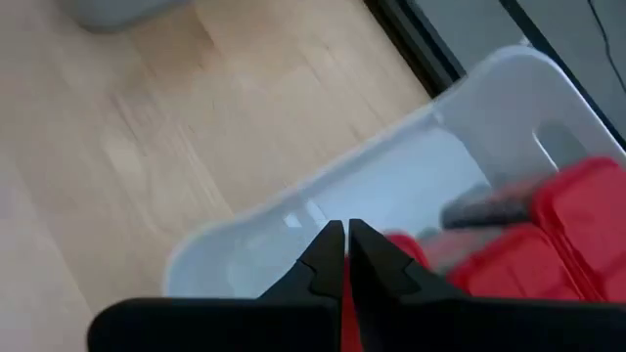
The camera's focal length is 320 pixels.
Do you think the spot at pixel (319, 33) or the red boxy tins at (548, 240) is closer to the camera? Answer in a sentence.
Answer: Weighing the spot at pixel (319, 33) against the red boxy tins at (548, 240) for camera distance, the nearer is the red boxy tins at (548, 240).
Which one's nearer, the spot at pixel (257, 134) or the spot at pixel (554, 156)? Answer in a sentence.
Answer: Of the spot at pixel (554, 156) and the spot at pixel (257, 134), the one nearer the lens is the spot at pixel (554, 156).
Where along the depth axis is the spot at pixel (444, 28), counting from the camera? Tell me briefly.
Answer: The spot at pixel (444, 28) sits 0.229 m from the camera.
Distance of the spot at pixel (433, 217) from the lens? Answer in a sentence.
Answer: The spot at pixel (433, 217) lies at roughly 0.202 m from the camera.
Looking at this photo, what's the depth of the spot at pixel (277, 99)? Answer in a sentence.
Answer: The image puts the spot at pixel (277, 99) at a depth of 0.214 m.
Between the spot at pixel (277, 99) and the red boxy tins at (548, 240), how far is it? Answer in a sentence.
Answer: distance from the red boxy tins at (548, 240) to the spot at pixel (277, 99) is roughly 0.167 m
